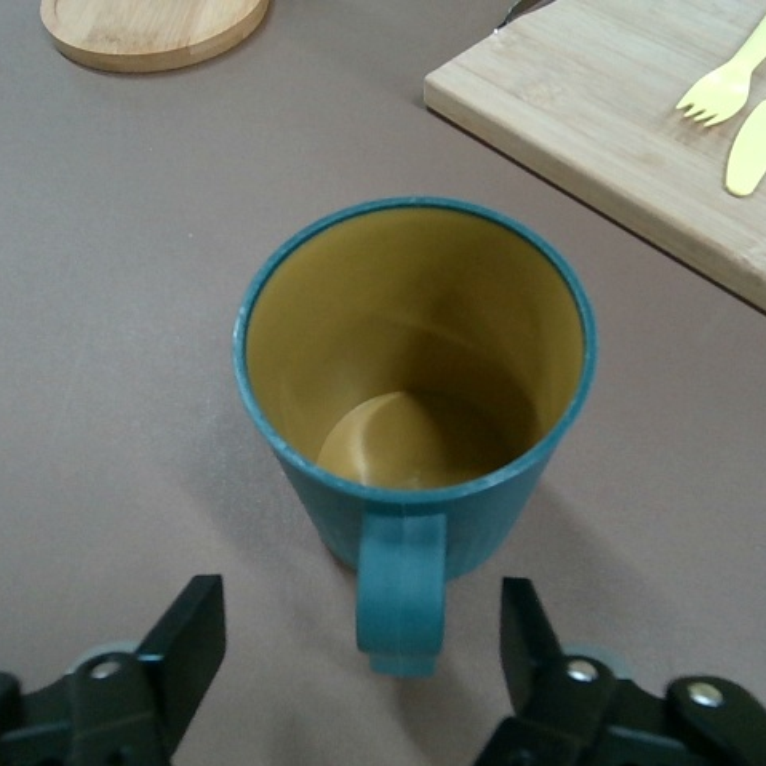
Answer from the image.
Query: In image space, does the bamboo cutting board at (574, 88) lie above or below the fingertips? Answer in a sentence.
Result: The bamboo cutting board at (574, 88) appears above the fingertips in the image.
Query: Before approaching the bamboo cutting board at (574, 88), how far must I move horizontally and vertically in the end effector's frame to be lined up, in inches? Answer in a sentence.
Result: To line the gripper up with the bamboo cutting board at (574, 88) in its own frame, it should move 3.9 inches right and 8.0 inches up.
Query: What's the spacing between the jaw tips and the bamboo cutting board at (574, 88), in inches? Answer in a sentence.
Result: The bamboo cutting board at (574, 88) lies roughly 11.0 inches from the fingertips.
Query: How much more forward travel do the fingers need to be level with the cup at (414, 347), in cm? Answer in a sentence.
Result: The remaining forward travel before the fingers are even with the cup at (414, 347) is 5.5 centimeters.
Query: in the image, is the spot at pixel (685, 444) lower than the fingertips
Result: No.
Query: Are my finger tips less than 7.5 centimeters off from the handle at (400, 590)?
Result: yes
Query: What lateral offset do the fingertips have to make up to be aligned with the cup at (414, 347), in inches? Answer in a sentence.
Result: Seen from the wrist camera, the cup at (414, 347) is offset from the fingertips by 0.6 inches right.
